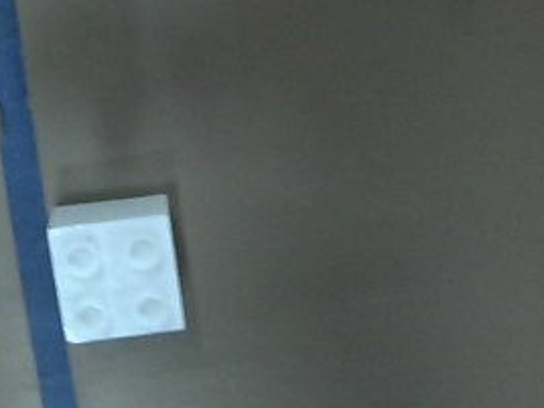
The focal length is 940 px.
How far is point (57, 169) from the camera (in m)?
0.259
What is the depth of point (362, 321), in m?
0.268
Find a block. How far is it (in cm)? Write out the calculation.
Location: (120, 270)
Edge pixels: (106, 199), (125, 338)
Apparent size = sqrt((125 - 106)**2 + (338 - 199)**2) = 140 px
True size ~ 3.7 cm
Depth = focal length * true size / apparent size = 940 * 3.7 / 140 = 24.8 cm
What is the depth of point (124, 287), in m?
0.245
